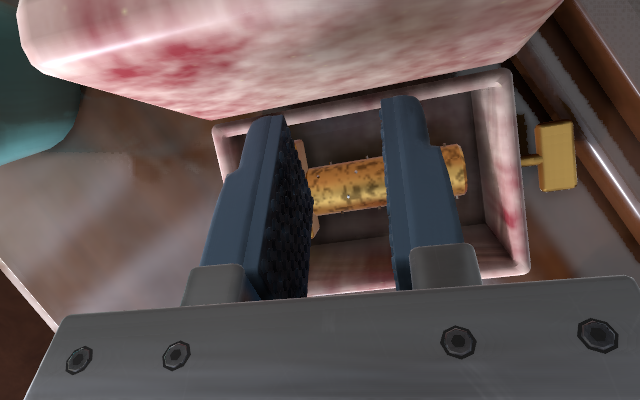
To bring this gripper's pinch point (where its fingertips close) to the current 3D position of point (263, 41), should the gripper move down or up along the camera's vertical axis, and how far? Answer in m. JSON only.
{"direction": "up", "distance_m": 0.027}

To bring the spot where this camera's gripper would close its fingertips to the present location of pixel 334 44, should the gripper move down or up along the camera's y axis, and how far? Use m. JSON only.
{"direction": "up", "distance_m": 0.030}

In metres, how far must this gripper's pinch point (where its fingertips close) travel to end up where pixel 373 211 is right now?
0.147

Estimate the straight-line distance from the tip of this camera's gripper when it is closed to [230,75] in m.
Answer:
0.043

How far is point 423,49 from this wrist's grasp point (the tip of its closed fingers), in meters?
0.044

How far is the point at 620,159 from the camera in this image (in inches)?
8.72

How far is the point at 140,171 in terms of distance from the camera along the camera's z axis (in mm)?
303

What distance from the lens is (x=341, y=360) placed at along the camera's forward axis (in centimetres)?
6.2

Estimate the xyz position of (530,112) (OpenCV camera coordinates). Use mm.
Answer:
(124, -51, 251)

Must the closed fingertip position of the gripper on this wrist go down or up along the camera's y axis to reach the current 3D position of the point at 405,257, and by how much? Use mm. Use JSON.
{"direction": "down", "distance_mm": 24}

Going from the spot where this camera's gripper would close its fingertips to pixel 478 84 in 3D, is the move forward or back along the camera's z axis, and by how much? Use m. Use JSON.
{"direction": "forward", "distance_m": 0.053}

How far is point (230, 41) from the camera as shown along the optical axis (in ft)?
0.345

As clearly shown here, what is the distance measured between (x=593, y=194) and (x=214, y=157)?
0.786 feet

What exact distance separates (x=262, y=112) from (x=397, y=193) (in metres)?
0.203

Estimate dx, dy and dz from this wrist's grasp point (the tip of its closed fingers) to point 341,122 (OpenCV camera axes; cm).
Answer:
(0.6, -3.5, 13.4)

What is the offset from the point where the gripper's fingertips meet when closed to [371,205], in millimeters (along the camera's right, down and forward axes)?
(21, 16, 105)

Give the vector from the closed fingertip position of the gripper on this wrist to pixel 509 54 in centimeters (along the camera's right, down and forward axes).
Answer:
(6.5, -4.2, 3.1)

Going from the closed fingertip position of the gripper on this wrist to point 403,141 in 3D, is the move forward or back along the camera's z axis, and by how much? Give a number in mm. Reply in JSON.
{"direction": "back", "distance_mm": 31}

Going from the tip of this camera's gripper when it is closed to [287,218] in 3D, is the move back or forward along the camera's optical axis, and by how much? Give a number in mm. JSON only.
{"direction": "back", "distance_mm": 22}
